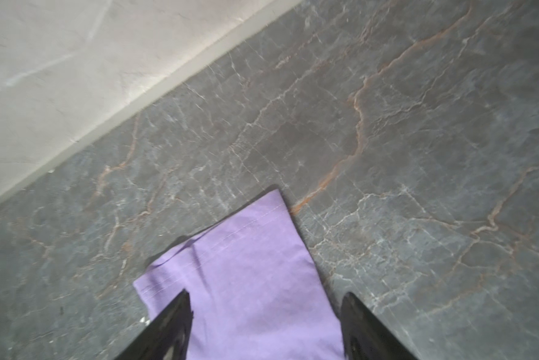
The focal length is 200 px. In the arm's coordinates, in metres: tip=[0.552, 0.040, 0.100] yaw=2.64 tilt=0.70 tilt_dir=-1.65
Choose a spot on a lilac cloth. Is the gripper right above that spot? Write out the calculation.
Lilac cloth: at (244, 268)
Going straight down, the gripper lands at: (296, 264)
Error right in the picture ≈ -0.047 m
Error up in the picture ≈ -0.005 m
Picture right, in the arm's axes = (cos(yaw), sin(yaw)) = (cos(2.64), sin(2.64)) = (-0.877, 0.481)
Picture up, in the arm's axes = (-sin(yaw), cos(yaw)) = (-0.481, -0.877)
Move = error right × picture right + error up × picture up = -0.047 × (-0.877, 0.481) + (-0.005) × (-0.481, -0.877) = (0.044, -0.018) m
Goal = tip + move = (0.552, 0.040) + (0.044, -0.018) = (0.596, 0.022) m
Distance to move = √(0.044² + (-0.018)²) = 0.048 m
Lined up (within 0.02 m)? 0.048 ≥ 0.02, so no
